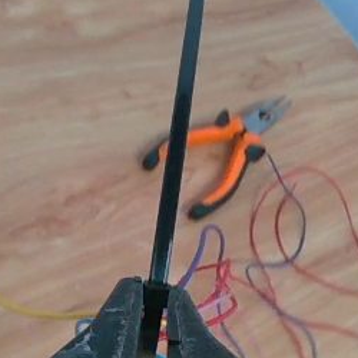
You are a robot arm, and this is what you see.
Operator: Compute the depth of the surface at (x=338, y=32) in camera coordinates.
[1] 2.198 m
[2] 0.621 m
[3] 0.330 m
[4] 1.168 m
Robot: [2] 0.621 m
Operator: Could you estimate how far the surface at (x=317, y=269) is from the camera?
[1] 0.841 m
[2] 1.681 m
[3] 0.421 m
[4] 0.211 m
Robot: [3] 0.421 m
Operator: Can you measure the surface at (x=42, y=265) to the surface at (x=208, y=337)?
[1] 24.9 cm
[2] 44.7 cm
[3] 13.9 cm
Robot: [1] 24.9 cm
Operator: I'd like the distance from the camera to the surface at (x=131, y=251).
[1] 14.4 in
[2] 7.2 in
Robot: [1] 14.4 in
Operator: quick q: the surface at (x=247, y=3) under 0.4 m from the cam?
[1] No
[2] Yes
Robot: [1] No
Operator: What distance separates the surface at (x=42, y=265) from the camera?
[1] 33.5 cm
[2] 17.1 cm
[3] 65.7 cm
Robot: [1] 33.5 cm
